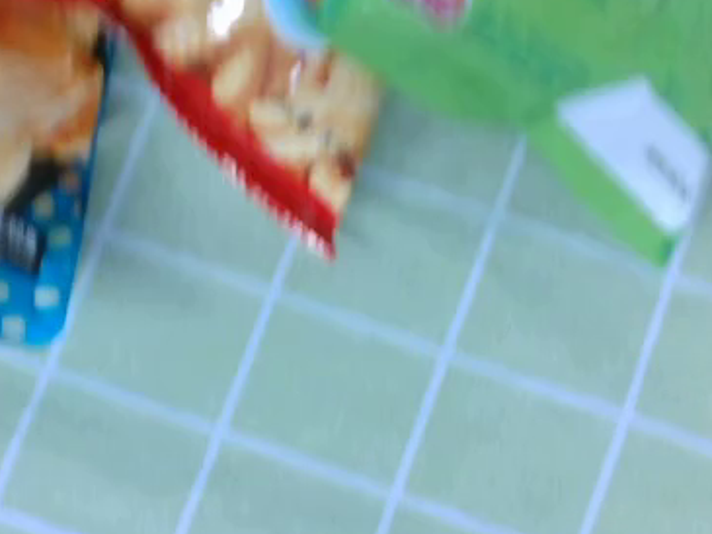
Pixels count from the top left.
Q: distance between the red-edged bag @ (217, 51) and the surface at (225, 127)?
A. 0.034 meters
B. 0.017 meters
B
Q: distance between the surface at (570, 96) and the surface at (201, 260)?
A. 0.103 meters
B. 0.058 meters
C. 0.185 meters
A
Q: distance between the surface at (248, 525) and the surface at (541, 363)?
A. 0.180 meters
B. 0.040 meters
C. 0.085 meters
C
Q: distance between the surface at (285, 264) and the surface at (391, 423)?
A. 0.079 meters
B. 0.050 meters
B
